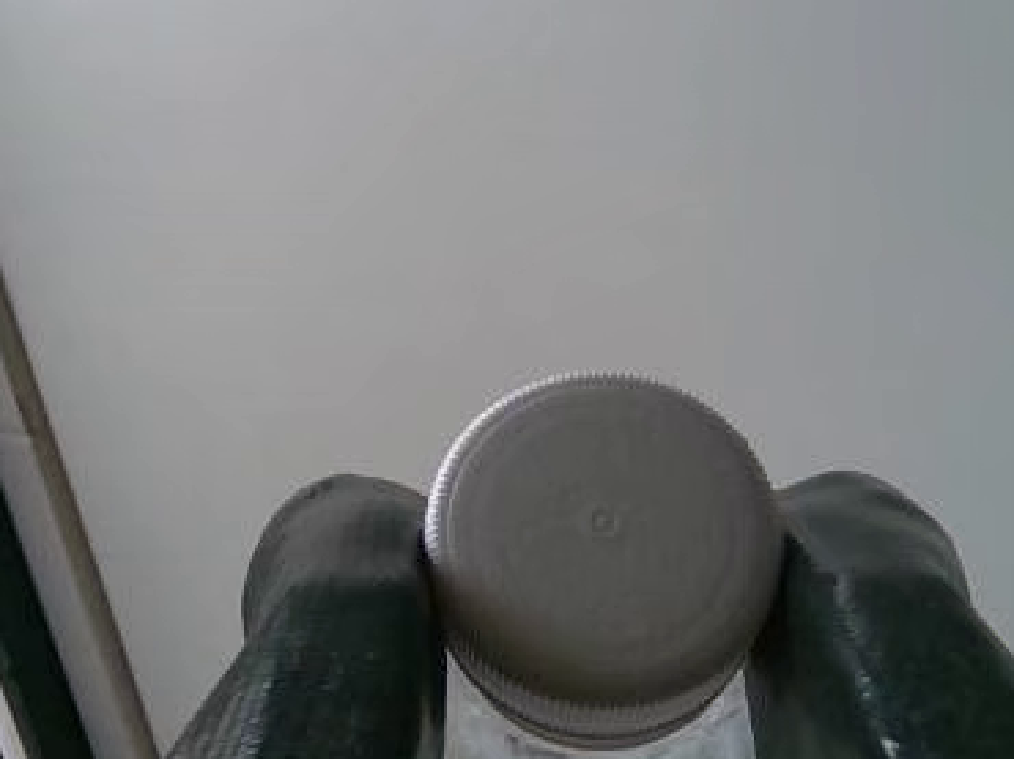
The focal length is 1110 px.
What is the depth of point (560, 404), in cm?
9.3
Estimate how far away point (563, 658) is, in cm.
8.4
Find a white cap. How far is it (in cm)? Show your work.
Location: (604, 543)
Edges: (563, 380), (653, 739)
Size in pixels = sqrt((653 - 563)^2 + (739 - 380)^2) = 370 px
Actual size: about 3.0 cm
Distance = focal length * actual size / size in pixels = 1110 * 3.0 / 370 = 9.0 cm
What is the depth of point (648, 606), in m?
0.085
